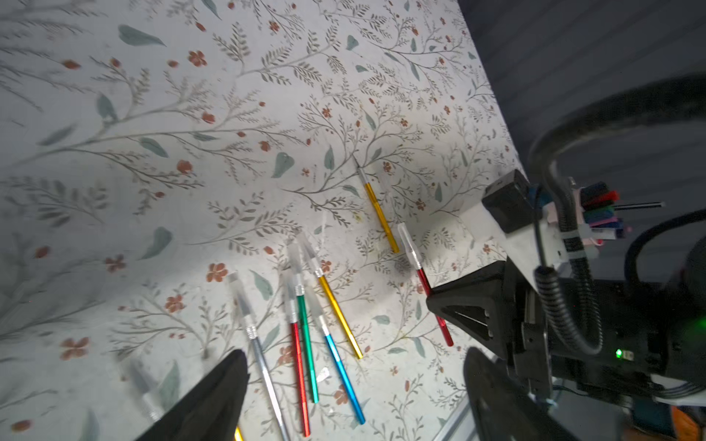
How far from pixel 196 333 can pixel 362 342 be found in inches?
6.35

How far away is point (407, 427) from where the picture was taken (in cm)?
28.2

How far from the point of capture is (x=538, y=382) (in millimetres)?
176

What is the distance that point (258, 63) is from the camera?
28.1 cm

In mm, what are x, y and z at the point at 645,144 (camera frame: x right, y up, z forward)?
(551, 133, 464)

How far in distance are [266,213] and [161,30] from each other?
18.9 centimetres

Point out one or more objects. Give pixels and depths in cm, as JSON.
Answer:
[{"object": "gold knife", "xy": [378, 211], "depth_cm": 32.1}]

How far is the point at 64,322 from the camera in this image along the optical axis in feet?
0.544

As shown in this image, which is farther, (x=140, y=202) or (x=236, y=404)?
(x=140, y=202)

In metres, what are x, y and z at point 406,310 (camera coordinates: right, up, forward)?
(0.069, -0.108, 0.316)

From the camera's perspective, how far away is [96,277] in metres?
0.178

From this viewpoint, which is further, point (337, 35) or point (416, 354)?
point (337, 35)

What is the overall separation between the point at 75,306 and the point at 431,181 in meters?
0.406

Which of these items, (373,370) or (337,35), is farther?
(337,35)

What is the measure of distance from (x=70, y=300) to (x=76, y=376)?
4.7cm

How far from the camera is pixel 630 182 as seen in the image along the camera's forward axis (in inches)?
19.36

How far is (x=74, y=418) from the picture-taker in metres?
0.159

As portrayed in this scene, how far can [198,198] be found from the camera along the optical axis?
22.2 cm
